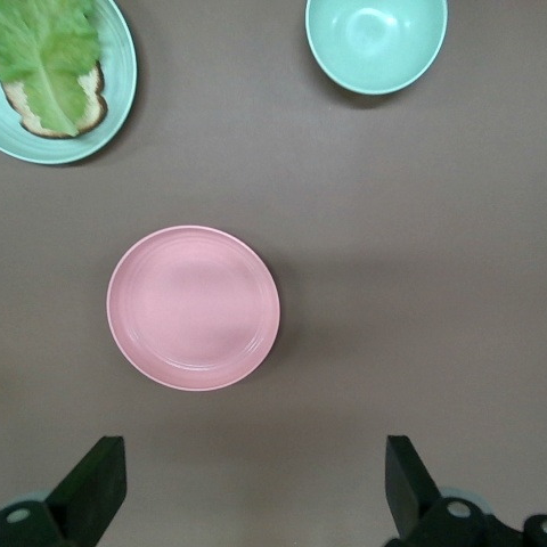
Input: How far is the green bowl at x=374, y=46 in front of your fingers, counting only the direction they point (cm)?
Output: About 31.9 cm.
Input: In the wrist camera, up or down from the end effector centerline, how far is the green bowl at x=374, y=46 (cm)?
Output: 27.8 cm up.
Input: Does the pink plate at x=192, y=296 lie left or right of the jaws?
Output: Left.
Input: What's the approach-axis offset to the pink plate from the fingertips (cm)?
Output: About 36.1 cm.
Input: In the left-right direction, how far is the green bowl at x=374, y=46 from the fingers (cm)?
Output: 10.3 cm to the right.
